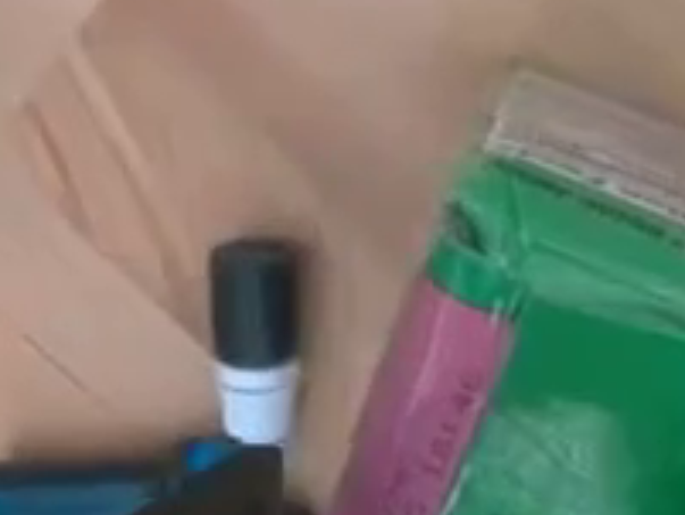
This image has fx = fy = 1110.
Can you tell how much farther the camera is from the point at x=434, y=100 than from the point at x=574, y=475? Answer in m. Roughly is fine. Answer: around 0.12 meters
need distance the blue tube located at x=80, y=499 to the point at x=642, y=90
Answer in m. Roughly is fine. Answer: around 0.15 meters
At what distance from the camera does the blue tube located at x=80, y=499 appear? Answer in m. Roughly is fine. Answer: around 0.25 meters
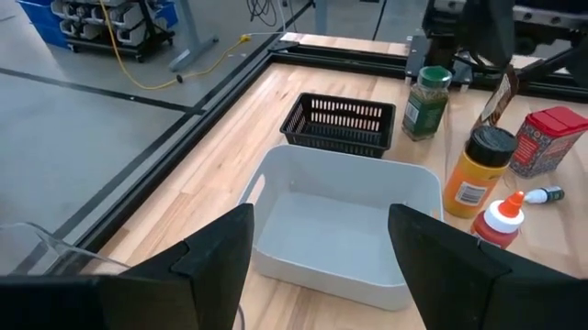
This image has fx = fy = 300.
Can you tell how much farther the camera is from the point at x=63, y=30 than from the red-capped bottle located at x=501, y=220? Answer in m. Roughly is fine. Answer: around 2.42 meters
need distance the red-capped bottle located at x=501, y=220 to the green jar located at x=424, y=102
Answer in m. Roughly is fine. Answer: around 0.23 meters
At what distance from the camera does the point at x=5, y=104 appear? Answer in m. Roughly is fine. Answer: around 2.23 meters
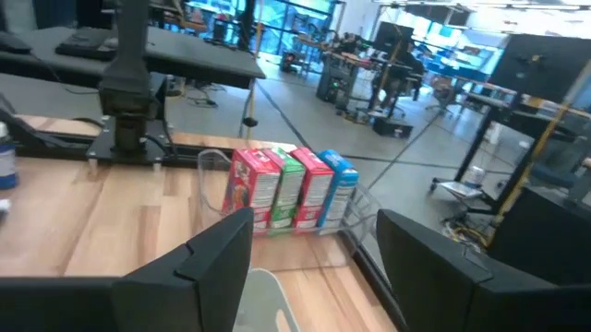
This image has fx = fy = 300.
Can you tell how much farther the camera is from the point at x=463, y=133 than from the point at x=138, y=28? Answer in m. Roughly is fine. Answer: around 4.60 meters
need distance the point at x=562, y=181 to the point at x=272, y=160
Answer in m. Roughly is fine. Answer: around 2.69 meters
At what distance from the camera does the point at x=520, y=90 appear? Answer in m. Roughly is fine. Answer: around 2.12 meters
